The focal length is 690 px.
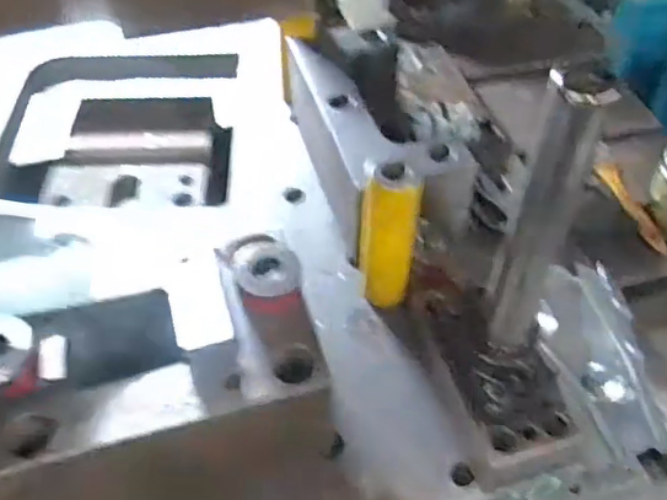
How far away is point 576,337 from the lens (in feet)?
2.123

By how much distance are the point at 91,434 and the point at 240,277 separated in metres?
0.132

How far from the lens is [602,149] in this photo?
0.798m

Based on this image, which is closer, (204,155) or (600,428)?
(600,428)

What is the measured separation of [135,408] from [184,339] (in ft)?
0.162

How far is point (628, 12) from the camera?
2.143 m

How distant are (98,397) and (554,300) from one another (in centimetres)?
43.9

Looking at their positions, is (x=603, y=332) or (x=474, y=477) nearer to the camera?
(x=474, y=477)

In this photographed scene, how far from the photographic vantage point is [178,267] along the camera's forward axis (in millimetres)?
473

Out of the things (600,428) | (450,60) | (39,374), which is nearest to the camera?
(39,374)

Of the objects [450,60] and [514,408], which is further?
[450,60]

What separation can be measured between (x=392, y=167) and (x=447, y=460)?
0.215 meters

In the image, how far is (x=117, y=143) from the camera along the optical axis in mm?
781

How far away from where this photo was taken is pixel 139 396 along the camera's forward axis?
1.381ft

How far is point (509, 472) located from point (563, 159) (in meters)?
0.252

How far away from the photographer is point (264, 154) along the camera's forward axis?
79.7 cm

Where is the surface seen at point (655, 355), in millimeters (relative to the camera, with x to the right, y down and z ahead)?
(338, 111, 718)

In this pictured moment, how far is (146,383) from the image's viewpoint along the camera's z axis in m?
0.426

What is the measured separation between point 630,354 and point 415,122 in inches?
14.20

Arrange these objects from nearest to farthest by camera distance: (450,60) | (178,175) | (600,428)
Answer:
1. (600,428)
2. (178,175)
3. (450,60)

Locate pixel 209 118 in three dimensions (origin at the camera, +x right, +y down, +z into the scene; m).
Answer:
(-0.151, -0.160, 0.846)

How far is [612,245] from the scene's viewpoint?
31.25 inches

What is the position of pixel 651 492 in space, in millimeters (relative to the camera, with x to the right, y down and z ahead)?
(278, 212, 596)
